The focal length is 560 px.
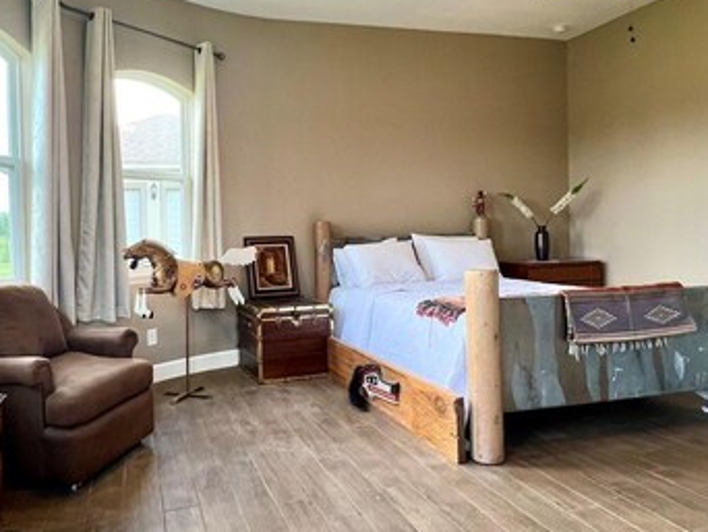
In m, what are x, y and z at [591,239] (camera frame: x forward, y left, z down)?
(5.94, -2.25, -0.29)

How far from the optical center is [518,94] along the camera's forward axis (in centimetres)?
583

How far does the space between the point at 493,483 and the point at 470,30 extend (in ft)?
14.1

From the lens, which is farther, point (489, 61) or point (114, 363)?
point (489, 61)

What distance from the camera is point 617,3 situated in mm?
5078

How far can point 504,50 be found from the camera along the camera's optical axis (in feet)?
18.8

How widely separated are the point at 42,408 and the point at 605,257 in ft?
16.9

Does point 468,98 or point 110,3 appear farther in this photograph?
point 468,98

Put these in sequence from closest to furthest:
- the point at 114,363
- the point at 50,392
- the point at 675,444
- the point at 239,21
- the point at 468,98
1. the point at 50,392
2. the point at 114,363
3. the point at 675,444
4. the point at 239,21
5. the point at 468,98

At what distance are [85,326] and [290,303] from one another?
5.31ft

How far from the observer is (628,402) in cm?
401

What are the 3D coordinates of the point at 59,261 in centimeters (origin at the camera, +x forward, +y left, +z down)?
(307, 177, -2)

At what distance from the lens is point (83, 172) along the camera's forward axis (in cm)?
332

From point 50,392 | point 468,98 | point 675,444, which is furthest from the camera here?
point 468,98

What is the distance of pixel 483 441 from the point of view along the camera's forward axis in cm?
290

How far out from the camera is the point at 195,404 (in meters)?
3.63

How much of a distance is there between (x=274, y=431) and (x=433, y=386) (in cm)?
93

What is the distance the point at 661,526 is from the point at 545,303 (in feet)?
3.45

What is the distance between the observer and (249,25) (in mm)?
4581

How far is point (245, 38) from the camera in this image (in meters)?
4.55

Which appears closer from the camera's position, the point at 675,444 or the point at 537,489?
the point at 537,489

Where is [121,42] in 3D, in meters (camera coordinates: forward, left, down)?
(3.70, 1.68, -1.61)

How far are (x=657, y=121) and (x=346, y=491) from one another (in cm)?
435
